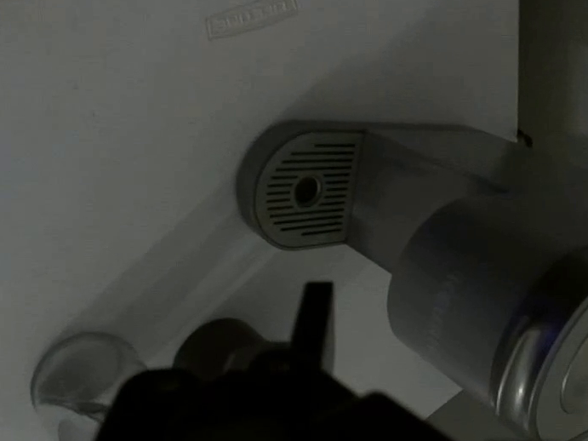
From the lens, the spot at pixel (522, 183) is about 41.5 cm away.
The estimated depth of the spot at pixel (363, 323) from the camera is 64.4 cm.
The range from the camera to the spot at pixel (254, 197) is 49.6 cm.
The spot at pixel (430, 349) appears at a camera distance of 36.1 cm.
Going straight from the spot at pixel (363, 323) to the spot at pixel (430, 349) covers 28.5 cm.
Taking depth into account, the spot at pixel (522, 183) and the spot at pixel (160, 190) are 26.2 cm apart.
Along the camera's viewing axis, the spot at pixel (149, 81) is 45.3 cm out.
